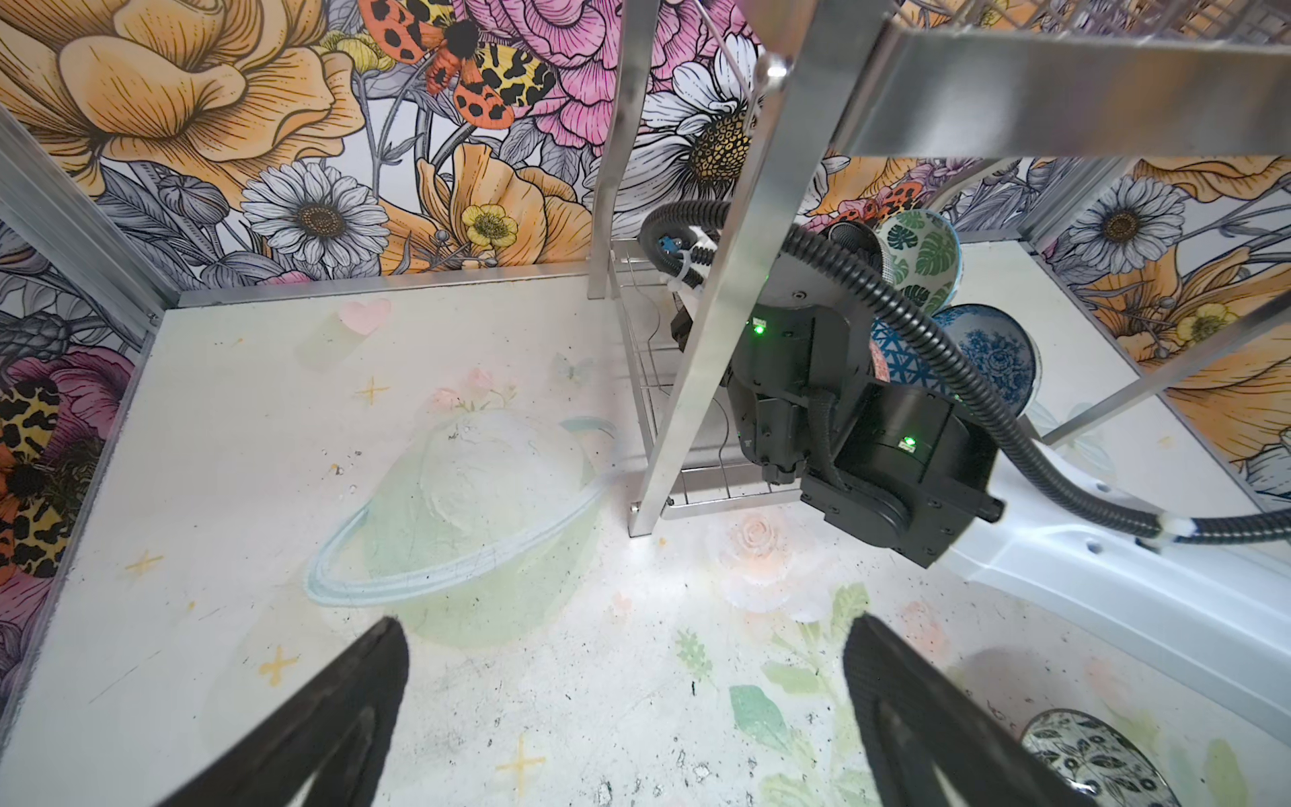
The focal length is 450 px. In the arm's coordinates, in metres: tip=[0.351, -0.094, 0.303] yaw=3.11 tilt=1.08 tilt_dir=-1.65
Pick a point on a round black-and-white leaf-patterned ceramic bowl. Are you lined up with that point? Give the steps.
Round black-and-white leaf-patterned ceramic bowl: at (1086, 752)
Spot straight below the gripper: (585, 706)
Offset right in the picture: about 0.361 m
Offset up in the picture: about -0.028 m
Picture right, in the arm's axes = (cos(yaw), sin(yaw)) = (cos(3.11), sin(3.11)) = (-1.000, 0.032)
Picture up, in the arm's axes = (-sin(yaw), cos(yaw)) = (-0.032, -1.000)
Move = offset right * picture right + offset up * picture up = 0.361 * (-1.000, 0.032) + (-0.028) * (-0.032, -1.000) = (-0.360, 0.040) m
Goal = tip + move = (0.351, -0.094) + (-0.360, 0.040) = (-0.009, -0.054) m
Length of the move = sqrt((-0.360)^2 + 0.040^2) = 0.362 m
Lined up (within 0.02 m)? 0.362 >= 0.02, so no
